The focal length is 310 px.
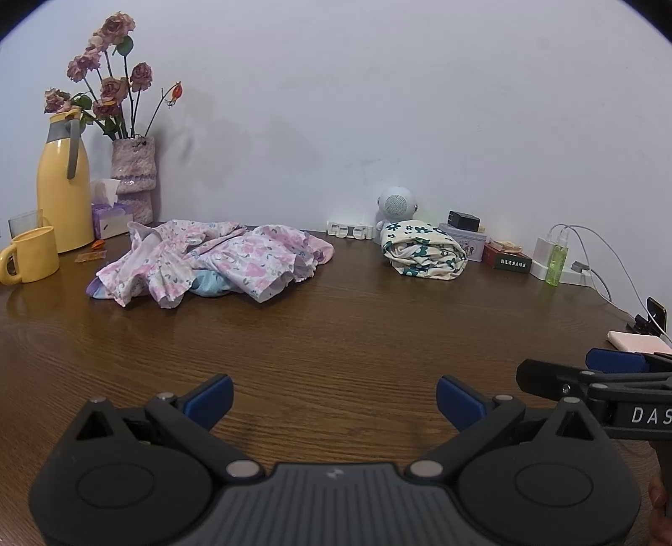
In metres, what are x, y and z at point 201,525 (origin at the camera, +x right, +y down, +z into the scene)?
(-0.024, 0.039, 0.041)

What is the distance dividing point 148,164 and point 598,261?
125.7 cm

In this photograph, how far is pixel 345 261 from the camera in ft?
1.757

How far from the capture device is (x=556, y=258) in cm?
55.3

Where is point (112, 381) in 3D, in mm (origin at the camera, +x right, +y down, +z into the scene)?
(-182, 63, 201)

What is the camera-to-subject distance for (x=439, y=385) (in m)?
0.141

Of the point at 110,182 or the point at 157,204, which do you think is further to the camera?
the point at 157,204

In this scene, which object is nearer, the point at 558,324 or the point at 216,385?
the point at 216,385

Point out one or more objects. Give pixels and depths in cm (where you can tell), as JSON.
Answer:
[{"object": "brown wooden table", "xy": [336, 336], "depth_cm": 30.8}, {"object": "yellow jug", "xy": [63, 189]}, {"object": "green spray bottle", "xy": [557, 265], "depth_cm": 55.2}, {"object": "round white speaker", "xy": [395, 206], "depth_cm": 62.3}]

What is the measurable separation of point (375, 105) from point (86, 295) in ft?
2.203

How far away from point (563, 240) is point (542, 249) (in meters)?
0.064

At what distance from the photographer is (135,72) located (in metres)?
0.447

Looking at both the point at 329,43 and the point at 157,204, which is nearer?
the point at 329,43

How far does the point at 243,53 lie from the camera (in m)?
0.563

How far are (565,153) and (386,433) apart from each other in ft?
2.663

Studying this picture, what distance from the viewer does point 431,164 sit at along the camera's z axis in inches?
25.30

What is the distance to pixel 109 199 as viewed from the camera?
0.555 meters

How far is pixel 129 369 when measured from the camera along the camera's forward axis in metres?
0.220
